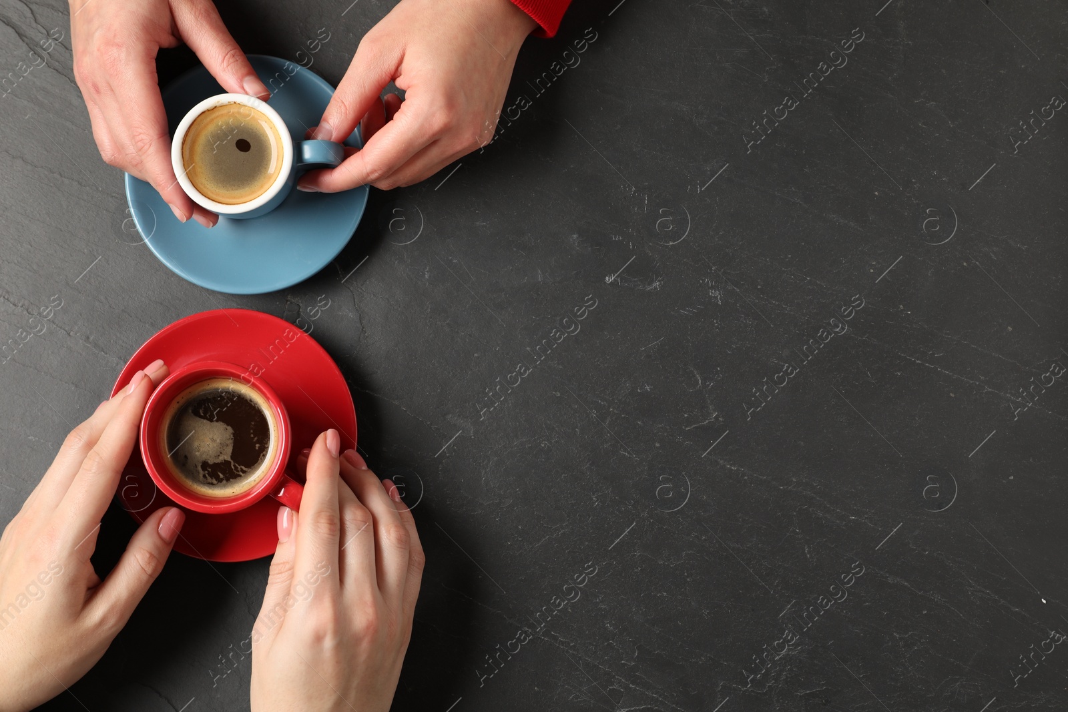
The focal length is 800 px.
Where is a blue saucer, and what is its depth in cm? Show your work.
Pixel: (267, 234)
Edges: (222, 289), (297, 65)
Size in pixels = √((297 - 222)² + (289 - 65)²) = 236 px
Real size ≈ 12.2 cm
Distance from the camera = focal length · real size / size in pixels = 800 · 12.2 / 236 = 41.4 cm
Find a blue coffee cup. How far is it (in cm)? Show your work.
Pixel: (288, 158)
Edges: (171, 156), (340, 162)
Size in pixels = √((340 - 171)² + (162 - 156)²) = 169 px
Real size ≈ 8.1 cm
Distance from the camera = focal length · real size / size in pixels = 800 · 8.1 / 169 = 38.3 cm
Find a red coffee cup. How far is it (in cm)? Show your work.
Pixel: (174, 482)
Edges: (153, 393), (298, 506)
Size in pixels = √((298 - 153)² + (506 - 393)²) = 184 px
Real size ≈ 8.8 cm
Distance from the camera = focal length · real size / size in pixels = 800 · 8.8 / 184 = 38.3 cm
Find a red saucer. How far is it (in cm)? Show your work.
Pixel: (291, 384)
Edges: (195, 556), (276, 317)
Size in pixels = √((276 - 195)² + (556 - 317)²) = 252 px
Real size ≈ 13.0 cm
Distance from the camera = focal length · real size / size in pixels = 800 · 13.0 / 252 = 41.3 cm
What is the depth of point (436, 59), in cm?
39.4
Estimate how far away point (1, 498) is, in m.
0.434
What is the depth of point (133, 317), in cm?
44.2
